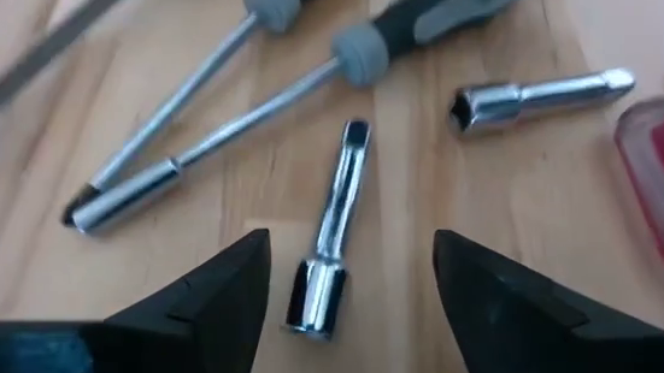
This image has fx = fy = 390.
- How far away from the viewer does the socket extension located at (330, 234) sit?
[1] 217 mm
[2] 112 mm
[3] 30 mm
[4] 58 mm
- 2
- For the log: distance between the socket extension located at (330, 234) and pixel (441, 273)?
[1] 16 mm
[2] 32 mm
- 2
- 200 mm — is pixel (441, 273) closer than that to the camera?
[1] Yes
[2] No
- 1
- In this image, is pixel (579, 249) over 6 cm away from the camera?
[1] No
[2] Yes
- 2
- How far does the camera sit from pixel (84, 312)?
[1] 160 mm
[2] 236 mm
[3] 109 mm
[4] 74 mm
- 3
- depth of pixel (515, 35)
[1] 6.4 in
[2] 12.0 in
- 1
